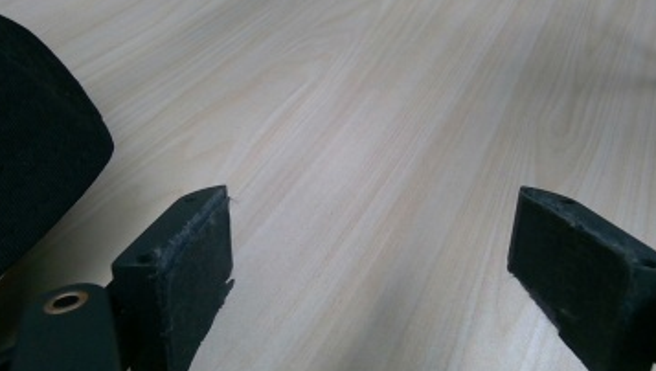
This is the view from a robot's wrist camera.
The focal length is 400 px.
* **the spot at pixel (236, 168) distance from lens:** 22 centimeters
* **the spot at pixel (13, 280) distance from lens:** 18 centimeters
* **the hat at (10, 158) distance from lens:** 12 centimeters
* **the spot at pixel (535, 123) distance from lens:** 25 centimeters
* **the spot at pixel (487, 348) distance from lens:** 16 centimeters
